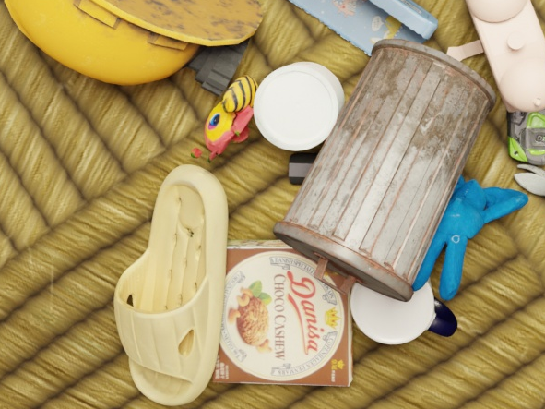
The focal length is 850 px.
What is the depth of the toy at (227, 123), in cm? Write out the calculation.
Opposite edges: (238, 78), (219, 155)
Real span ≈ 8.0 cm
Apparent span = √((238 − 219)² + (155 − 78)²) = 79 px
Depth = focal length × real span / apparent span = 850 × 8.0 / 79 = 86.1 cm
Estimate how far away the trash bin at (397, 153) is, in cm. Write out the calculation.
Opposite edges: (444, 52), (339, 268)
Real span ≈ 21.0 cm
Apparent span = √((444 − 339)² + (268 − 52)²) = 240 px
Depth = focal length × real span / apparent span = 850 × 21.0 / 240 = 74.4 cm
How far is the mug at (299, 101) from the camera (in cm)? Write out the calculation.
Opposite edges: (253, 104), (343, 104)
Real span ≈ 8.9 cm
Apparent span = 343 − 253 = 90 px
Depth = focal length × real span / apparent span = 850 × 8.9 / 90 = 84.1 cm
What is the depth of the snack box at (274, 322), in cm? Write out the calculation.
Opposite edges: (281, 241), (281, 384)
Real span ≈ 14.9 cm
Apparent span = 384 − 241 = 143 px
Depth = focal length × real span / apparent span = 850 × 14.9 / 143 = 88.6 cm
